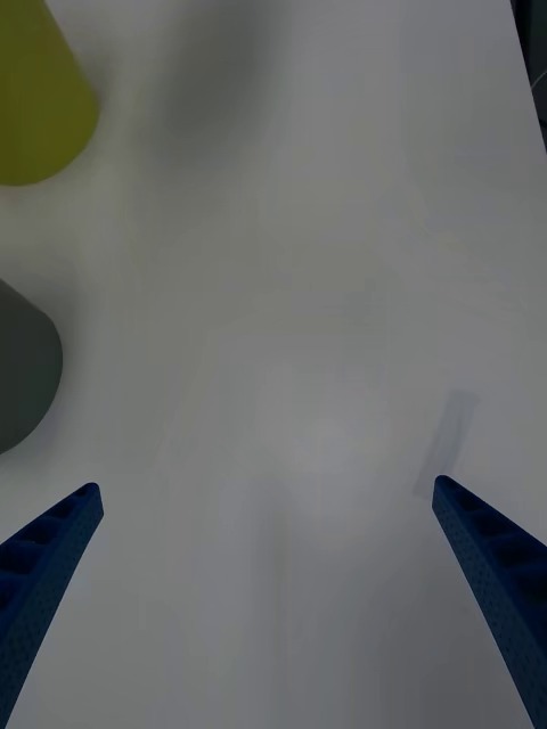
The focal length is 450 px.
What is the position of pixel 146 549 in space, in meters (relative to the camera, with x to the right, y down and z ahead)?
(-0.098, 0.142, 0.347)

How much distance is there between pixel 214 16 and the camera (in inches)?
20.23

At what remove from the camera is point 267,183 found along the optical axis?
434mm

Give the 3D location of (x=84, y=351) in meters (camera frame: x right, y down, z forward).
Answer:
(-0.174, -0.014, 0.416)

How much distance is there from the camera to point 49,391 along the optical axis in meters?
0.398

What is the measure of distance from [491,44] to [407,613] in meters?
0.508

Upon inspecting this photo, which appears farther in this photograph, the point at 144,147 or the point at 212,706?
the point at 144,147

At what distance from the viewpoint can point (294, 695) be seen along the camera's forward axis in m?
0.292

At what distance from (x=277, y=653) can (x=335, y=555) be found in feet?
0.247

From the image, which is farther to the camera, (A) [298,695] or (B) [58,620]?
(B) [58,620]

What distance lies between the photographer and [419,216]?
389 mm

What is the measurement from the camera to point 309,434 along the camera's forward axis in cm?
35.0

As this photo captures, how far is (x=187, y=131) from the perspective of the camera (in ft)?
1.550

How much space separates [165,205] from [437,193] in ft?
0.848

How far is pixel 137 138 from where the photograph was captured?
483 millimetres

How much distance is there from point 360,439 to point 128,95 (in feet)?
1.517

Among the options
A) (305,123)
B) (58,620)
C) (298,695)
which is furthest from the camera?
(305,123)

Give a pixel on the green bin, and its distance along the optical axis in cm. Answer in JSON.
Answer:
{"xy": [39, 104], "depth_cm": 42.6}
